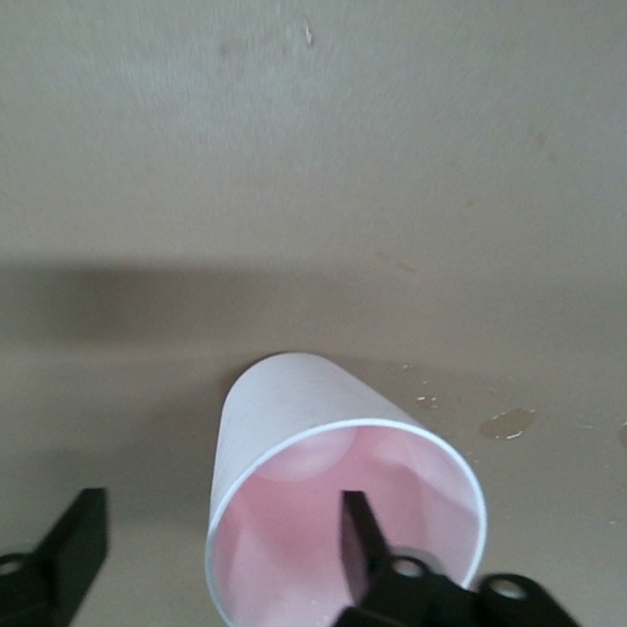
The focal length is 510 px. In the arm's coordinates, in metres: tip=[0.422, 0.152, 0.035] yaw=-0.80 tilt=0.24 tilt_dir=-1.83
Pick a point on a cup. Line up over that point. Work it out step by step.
Cup: at (306, 405)
Going straight down, the gripper lands at: (224, 510)
Gap right in the picture ≈ 0.025 m
Gap up in the picture ≈ 0.040 m
Picture right, in the arm's axes = (cos(yaw), sin(yaw)) = (cos(-0.80), sin(-0.80)) = (0.697, -0.717)
Picture up, in the arm's axes = (-sin(yaw), cos(yaw)) = (0.717, 0.697)
Move = gap right × picture right + gap up × picture up = 0.025 × (0.697, -0.717) + 0.040 × (0.717, 0.697) = (0.046, 0.010) m
Target = tip + move = (0.422, 0.152) + (0.046, 0.010) = (0.468, 0.162) m
Distance to move = √(0.046² + 0.010²) = 0.047 m
Lined up before the move (within 0.02 m)? 0.047 ≥ 0.02, so no
